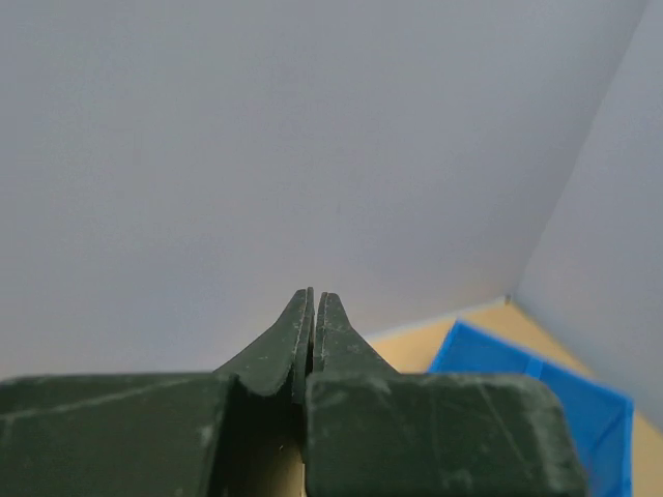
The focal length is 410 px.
Question: Which is nearer to us in this shot, the spot at pixel x=50, y=216 or the spot at pixel x=469, y=309?
Answer: The spot at pixel x=50, y=216

Question: checking depth order, the spot at pixel x=335, y=75 or the spot at pixel x=354, y=205 nearer the camera?
Answer: The spot at pixel x=335, y=75

Question: distance from the spot at pixel x=631, y=279 to the spot at pixel x=394, y=135?
Answer: 554 mm

Question: Tell me the distance from the camera to the spot at pixel x=394, y=135.
Answer: 592 mm

Question: How far does the spot at pixel x=631, y=279 lie from the point of view of this shot?
Answer: 763 mm

Question: what depth is the spot at pixel x=642, y=153 at
Answer: 710 mm

Question: The spot at pixel x=642, y=153 to the spot at pixel x=50, y=216, how far?
Answer: 914 mm

Question: how far between the spot at pixel x=469, y=309 and the spot at pixel x=354, y=205
Answer: 464 mm

